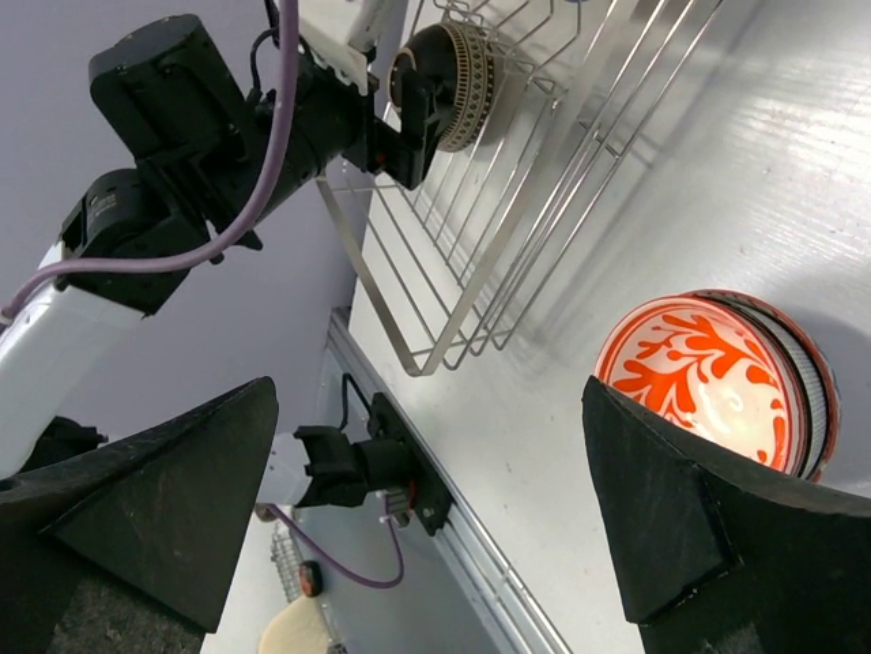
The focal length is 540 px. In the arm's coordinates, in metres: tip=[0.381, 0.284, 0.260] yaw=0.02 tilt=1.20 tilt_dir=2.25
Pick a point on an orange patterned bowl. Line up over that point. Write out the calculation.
Orange patterned bowl: pixel (717, 361)
Spot straight below the gripper: (832, 347)
Offset right in the picture ≈ -0.038 m
Offset up in the picture ≈ -0.008 m
Picture right, in the arm's axes = (cos(yaw), sin(yaw)) = (cos(0.02), sin(0.02)) = (1.000, 0.020)
Picture up, in the arm's axes = (-sin(yaw), cos(yaw)) = (-0.020, 1.000)
Move = offset right * picture right + offset up * picture up = -0.038 * (1.000, 0.020) + (-0.008) * (-0.020, 1.000) = (-0.038, -0.009) m
Goal = tip + move = (0.381, 0.284) + (-0.038, -0.009) = (0.343, 0.275) m
Length of the move = sqrt((-0.038)^2 + (-0.009)^2) = 0.039 m
Already lined up (within 0.02 m)? 0.039 >= 0.02, so no
